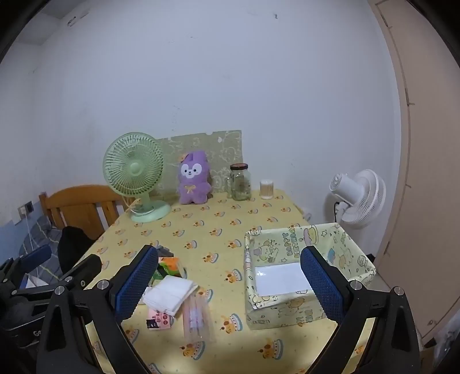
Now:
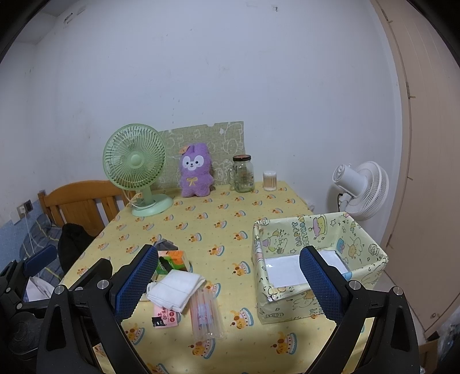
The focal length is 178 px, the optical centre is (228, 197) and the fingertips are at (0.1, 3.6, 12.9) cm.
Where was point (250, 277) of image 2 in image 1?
[241, 285]
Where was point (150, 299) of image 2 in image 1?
[146, 303]
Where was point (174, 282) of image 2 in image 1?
[168, 287]
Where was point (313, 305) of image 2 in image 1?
[299, 314]
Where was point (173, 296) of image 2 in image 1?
[167, 300]
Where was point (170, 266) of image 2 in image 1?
[165, 272]
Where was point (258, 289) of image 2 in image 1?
[246, 296]
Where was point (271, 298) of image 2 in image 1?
[256, 306]
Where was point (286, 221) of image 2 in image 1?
[277, 232]
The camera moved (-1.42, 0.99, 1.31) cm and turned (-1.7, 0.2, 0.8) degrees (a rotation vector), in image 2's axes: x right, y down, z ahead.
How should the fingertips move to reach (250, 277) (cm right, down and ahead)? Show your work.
Match in image 1: (241, 285)
Lens distortion: small
Without the rotation = (241, 285) rotated by (1.7, -0.2, -0.8) degrees = (241, 278)
Shift in x = 241 - 250 = -9 px, too small to triangulate
Estimated depth: about 31.2 cm
Right of the camera: about 4.1 cm
Down from the camera: about 15.3 cm
From the fingertips = (right, down, depth) - fingertips = (4.1, 15.3, 31.2) - (0.1, 3.6, 12.9) = (4.0, 11.7, 18.3) cm
Is that point where the fingertips would close? no
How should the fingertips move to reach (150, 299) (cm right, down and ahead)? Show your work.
Match in image 1: (146, 303)
Lens distortion: too large to triangulate
Estimated depth: about 24.0 cm
Right of the camera: about -13.0 cm
Down from the camera: about 17.1 cm
From the fingertips = (right, down, depth) - fingertips = (-13.0, 17.1, 24.0) - (0.1, 3.6, 12.9) = (-13.1, 13.5, 11.1) cm
Is that point where the fingertips would close? no
